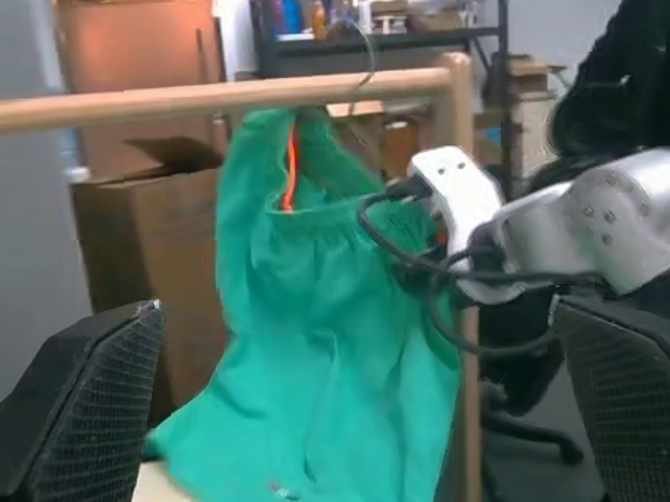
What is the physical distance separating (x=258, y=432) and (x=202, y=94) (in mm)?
292

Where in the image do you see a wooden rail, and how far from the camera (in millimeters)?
(136, 105), 490 millimeters

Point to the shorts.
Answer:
[315,352]

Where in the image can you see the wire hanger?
(365,80)

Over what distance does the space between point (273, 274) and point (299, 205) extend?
66 mm

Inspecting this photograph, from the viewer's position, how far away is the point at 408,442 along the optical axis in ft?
1.419

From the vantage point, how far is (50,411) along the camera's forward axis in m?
0.064

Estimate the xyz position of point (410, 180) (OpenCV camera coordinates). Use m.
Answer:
(0.056, -0.054, 0.447)

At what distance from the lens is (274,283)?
19.69 inches

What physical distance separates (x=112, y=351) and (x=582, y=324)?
7.4cm

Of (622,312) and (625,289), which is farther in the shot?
(625,289)

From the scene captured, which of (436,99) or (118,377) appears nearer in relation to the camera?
(118,377)

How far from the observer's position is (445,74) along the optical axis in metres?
0.578

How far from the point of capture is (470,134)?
59.8 centimetres

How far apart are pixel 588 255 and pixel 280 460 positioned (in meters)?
0.294

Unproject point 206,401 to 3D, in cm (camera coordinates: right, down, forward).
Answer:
(-11.6, 13.6, 51.7)

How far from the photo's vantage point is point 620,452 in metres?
0.086

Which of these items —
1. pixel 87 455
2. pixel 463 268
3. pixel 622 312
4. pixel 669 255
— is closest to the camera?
pixel 87 455

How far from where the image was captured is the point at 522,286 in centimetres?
35.9

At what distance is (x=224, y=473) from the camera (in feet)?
1.535
